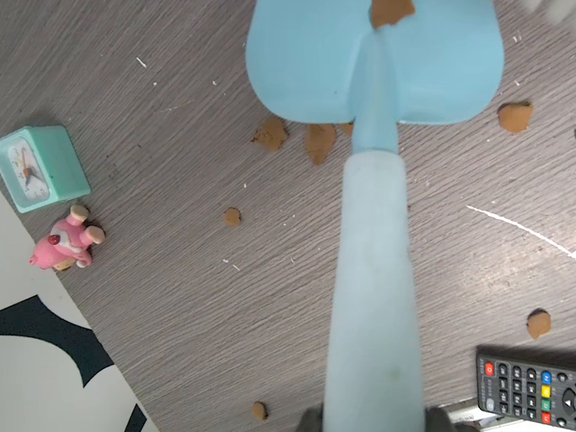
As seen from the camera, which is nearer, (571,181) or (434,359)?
(571,181)

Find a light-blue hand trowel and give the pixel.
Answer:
(372, 51)

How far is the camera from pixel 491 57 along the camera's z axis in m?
0.11

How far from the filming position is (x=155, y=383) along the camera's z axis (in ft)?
1.37

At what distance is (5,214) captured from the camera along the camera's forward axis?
482 millimetres

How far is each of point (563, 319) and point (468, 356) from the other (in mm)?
67

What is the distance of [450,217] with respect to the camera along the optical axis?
0.730ft

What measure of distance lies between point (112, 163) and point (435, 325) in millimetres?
298

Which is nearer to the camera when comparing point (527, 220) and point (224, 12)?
point (527, 220)

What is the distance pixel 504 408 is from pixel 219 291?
0.787 ft

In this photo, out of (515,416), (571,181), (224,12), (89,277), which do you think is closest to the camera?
(571,181)

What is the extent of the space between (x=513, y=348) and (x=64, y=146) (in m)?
0.39

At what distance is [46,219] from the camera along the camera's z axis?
41.8 cm

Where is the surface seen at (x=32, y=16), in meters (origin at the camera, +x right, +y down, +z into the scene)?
(-0.201, -0.152, 0.358)

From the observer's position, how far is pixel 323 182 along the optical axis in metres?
0.26

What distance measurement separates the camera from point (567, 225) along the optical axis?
0.19 m

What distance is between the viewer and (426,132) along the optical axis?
218 millimetres

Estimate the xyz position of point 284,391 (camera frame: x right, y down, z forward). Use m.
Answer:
(0.000, 0.146, 0.332)
